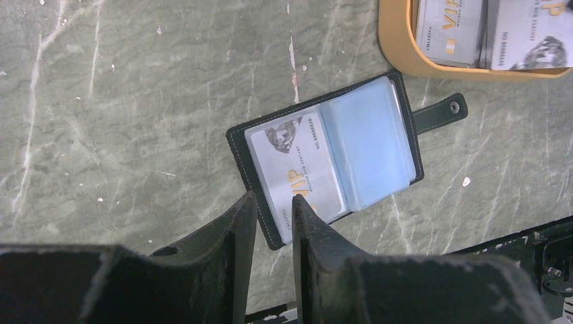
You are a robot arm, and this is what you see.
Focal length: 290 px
how far to the black card holder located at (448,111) from the fingertips
=> 21.3 cm
